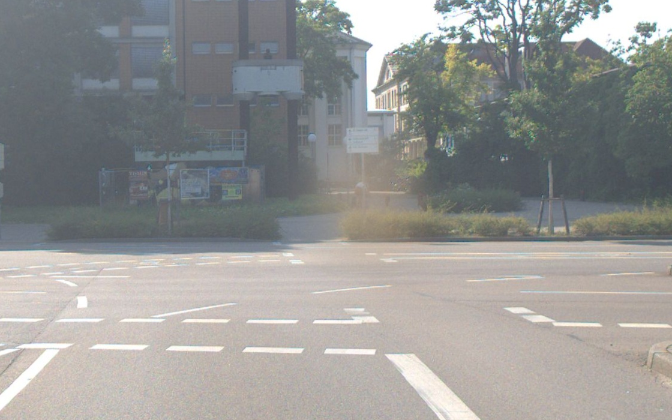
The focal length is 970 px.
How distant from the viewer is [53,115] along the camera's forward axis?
43696 millimetres

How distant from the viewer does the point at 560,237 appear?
2953 cm

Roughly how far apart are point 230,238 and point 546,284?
17.3 metres

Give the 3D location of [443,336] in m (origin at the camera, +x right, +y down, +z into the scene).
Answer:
(0.99, 1.12, 9.18)

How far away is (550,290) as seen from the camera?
13498mm

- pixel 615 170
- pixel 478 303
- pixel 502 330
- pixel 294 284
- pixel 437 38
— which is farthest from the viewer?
pixel 437 38

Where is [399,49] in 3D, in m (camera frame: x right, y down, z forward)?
(4.46, -10.85, 68.81)

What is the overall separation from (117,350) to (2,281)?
864 cm

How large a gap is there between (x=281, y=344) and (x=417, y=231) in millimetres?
21502

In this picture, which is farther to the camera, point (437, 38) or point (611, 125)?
point (437, 38)

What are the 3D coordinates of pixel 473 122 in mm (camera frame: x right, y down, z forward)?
(9736, -5957, 69715)

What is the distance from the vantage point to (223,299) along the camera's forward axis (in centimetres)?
1267

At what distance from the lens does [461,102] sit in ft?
219

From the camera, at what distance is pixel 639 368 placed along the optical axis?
7.69 meters

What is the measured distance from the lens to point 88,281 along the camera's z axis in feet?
53.3

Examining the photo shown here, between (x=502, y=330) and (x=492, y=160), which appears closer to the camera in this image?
(x=502, y=330)

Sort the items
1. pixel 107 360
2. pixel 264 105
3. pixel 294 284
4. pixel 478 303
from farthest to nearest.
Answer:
pixel 264 105 → pixel 294 284 → pixel 478 303 → pixel 107 360

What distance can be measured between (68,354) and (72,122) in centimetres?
3586

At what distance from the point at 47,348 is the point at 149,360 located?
1.33 metres

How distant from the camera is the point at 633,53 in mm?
38365

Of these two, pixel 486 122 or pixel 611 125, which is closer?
pixel 611 125

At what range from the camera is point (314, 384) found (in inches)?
284

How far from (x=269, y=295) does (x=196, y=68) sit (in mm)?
57367
